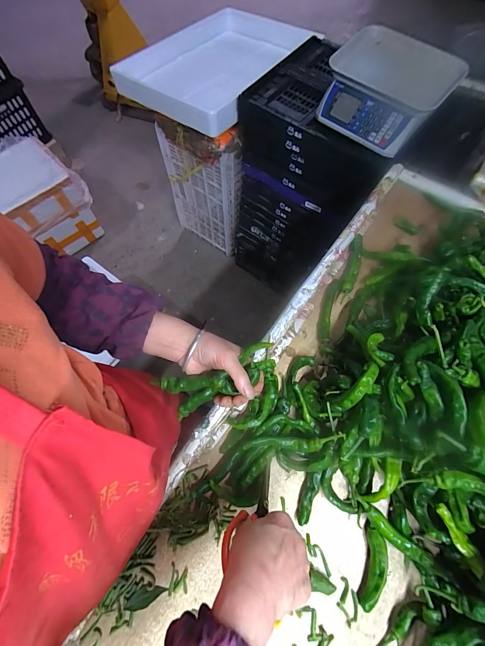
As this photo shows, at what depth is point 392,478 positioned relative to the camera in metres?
0.397

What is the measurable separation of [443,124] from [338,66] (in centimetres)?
44.6

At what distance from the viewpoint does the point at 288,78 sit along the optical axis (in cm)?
84.6

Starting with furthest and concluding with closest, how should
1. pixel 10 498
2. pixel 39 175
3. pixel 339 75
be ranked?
pixel 39 175 > pixel 339 75 > pixel 10 498

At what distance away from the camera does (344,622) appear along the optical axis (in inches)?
14.94

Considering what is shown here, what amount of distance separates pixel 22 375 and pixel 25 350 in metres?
0.016

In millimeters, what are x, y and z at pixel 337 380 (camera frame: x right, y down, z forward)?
(145, 88, 442)

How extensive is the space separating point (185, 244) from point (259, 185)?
0.650 m

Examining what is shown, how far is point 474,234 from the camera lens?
24.11 inches

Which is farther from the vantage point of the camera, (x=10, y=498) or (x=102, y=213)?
(x=102, y=213)

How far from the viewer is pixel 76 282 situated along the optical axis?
0.342m

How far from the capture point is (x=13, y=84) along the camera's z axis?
55.91 inches

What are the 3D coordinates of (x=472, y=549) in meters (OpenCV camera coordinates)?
(0.278, 0.273, 0.350)

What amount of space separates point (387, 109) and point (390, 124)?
0.038 metres

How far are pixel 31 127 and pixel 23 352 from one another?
203.5 cm

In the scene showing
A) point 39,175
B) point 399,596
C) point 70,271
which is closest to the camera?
point 70,271

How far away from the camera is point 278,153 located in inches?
35.60

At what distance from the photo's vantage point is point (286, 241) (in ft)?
3.735

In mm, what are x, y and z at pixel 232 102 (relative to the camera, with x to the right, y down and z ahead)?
(-28, -636, 836)

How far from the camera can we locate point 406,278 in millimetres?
512

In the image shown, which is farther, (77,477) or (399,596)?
(399,596)

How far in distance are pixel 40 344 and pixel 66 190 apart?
137.4 centimetres

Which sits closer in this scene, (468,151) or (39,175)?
(468,151)
